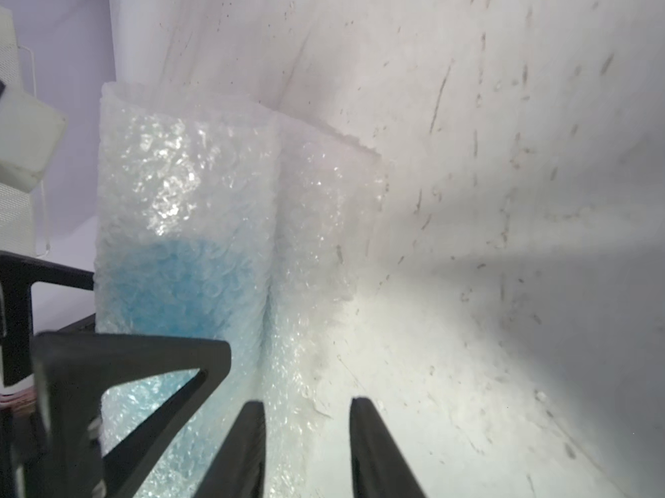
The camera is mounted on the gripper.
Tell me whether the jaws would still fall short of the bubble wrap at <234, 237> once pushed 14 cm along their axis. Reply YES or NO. NO
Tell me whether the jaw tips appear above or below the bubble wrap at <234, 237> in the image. The jaw tips appear below the bubble wrap at <234, 237> in the image.
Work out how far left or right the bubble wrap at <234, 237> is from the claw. My estimate is 3.1 cm left.
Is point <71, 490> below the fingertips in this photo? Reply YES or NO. YES.
